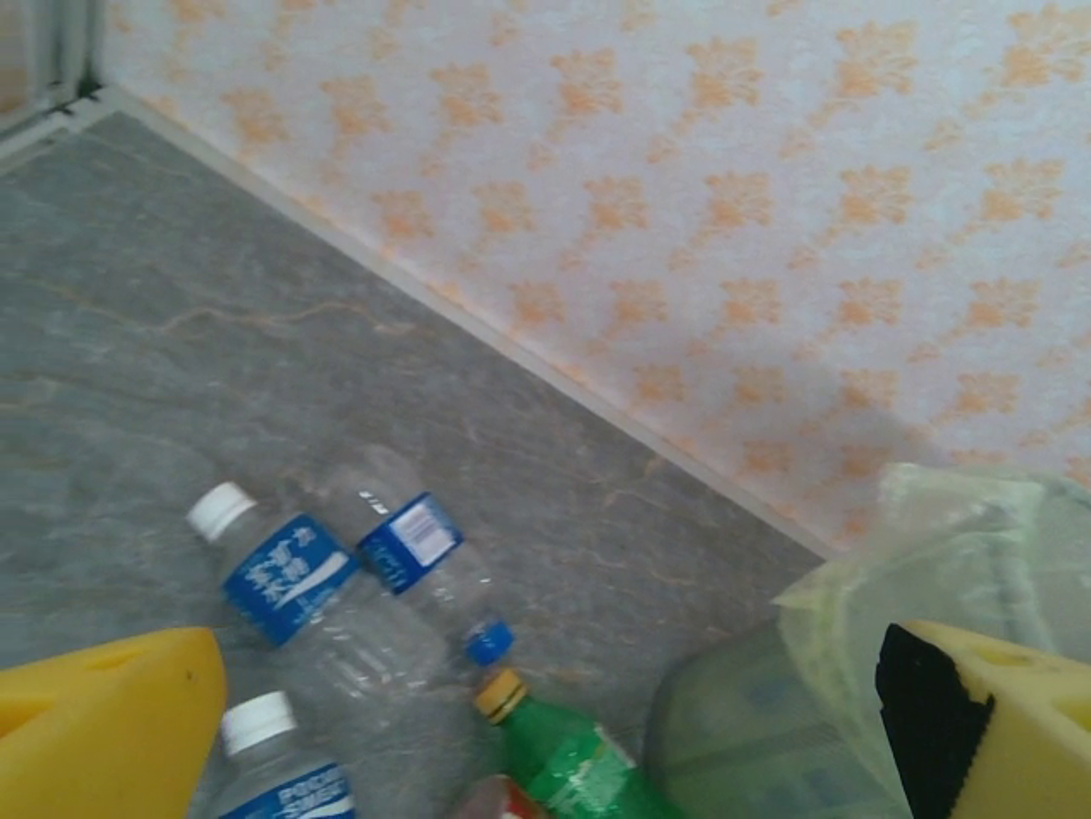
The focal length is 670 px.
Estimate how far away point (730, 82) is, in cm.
45.9
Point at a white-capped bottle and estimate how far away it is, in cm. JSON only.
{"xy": [285, 780], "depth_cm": 30.5}
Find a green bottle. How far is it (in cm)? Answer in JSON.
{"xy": [566, 763], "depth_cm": 38.6}
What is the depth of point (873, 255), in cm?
51.8
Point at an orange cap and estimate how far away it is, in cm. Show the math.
Position in the image: (505, 690)
Edge pixels: (482, 713), (519, 677)
Apparent span = sqrt((519 - 482)**2 + (713 - 677)**2) = 52 px
Physical span ~ 3.0 cm
Distance = focal length * physical span / apparent span = 670 * 3.0 / 52 = 38.7 cm
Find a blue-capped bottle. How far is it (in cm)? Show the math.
Position in the image: (372, 499)
Edge pixels: (341, 465), (511, 640)
Apparent span = sqrt((511 - 341)**2 + (640 - 465)**2) = 244 px
Physical span ~ 15.4 cm
Distance = focal length * physical span / apparent span = 670 * 15.4 / 244 = 42.3 cm
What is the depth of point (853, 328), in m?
0.566
